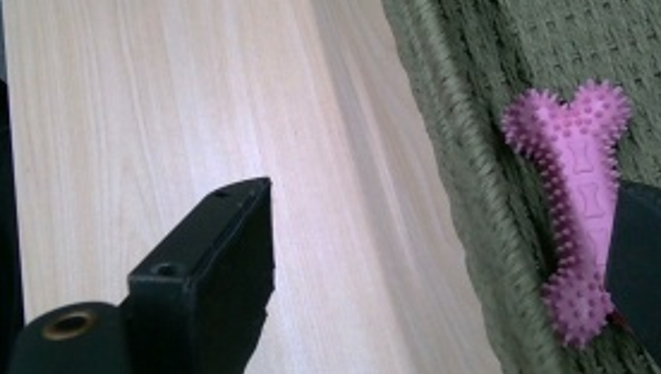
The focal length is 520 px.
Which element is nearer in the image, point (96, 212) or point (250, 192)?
point (250, 192)

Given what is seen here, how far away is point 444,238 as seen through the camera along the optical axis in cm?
25.6

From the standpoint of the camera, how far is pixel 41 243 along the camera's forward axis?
0.31 meters

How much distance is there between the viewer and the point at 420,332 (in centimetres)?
24.8

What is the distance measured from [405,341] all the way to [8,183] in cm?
33.9

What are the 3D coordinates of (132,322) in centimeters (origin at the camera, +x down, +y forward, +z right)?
(1.8, 7.2, -2.5)

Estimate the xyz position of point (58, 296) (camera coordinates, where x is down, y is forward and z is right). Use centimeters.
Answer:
(5.9, 30.1, -14.6)

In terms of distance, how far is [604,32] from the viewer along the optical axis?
26.0cm

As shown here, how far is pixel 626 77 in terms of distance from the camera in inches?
9.83

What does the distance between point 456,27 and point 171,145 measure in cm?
17.5

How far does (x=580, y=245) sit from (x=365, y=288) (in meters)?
0.10

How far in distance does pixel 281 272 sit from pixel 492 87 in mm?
146

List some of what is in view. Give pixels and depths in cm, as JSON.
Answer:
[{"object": "pink bone toy", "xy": [578, 209], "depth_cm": 21.3}]

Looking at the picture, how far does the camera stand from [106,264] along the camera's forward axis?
0.981 feet

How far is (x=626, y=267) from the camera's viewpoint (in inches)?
3.57

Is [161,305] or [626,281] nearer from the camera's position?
[161,305]

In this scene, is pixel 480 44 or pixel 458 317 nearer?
pixel 458 317

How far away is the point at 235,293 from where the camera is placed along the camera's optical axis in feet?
0.27
